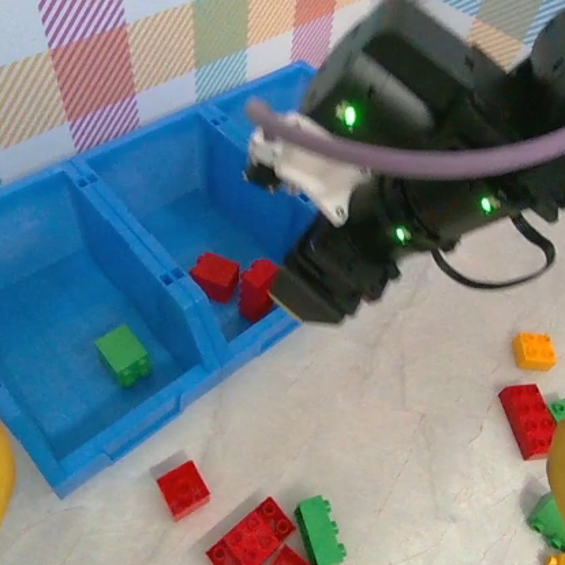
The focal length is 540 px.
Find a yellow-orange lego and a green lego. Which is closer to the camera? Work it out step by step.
Yellow-orange lego: pixel (532, 348), depth ~ 52.7 cm
Green lego: pixel (123, 351), depth ~ 47.1 cm
Comparison: 47.1 < 52.7
Closer to the camera: green lego
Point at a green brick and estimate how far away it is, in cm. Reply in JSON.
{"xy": [545, 519], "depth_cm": 42.9}
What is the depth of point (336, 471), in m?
0.46
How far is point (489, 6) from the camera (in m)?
0.82
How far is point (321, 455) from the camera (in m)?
0.46
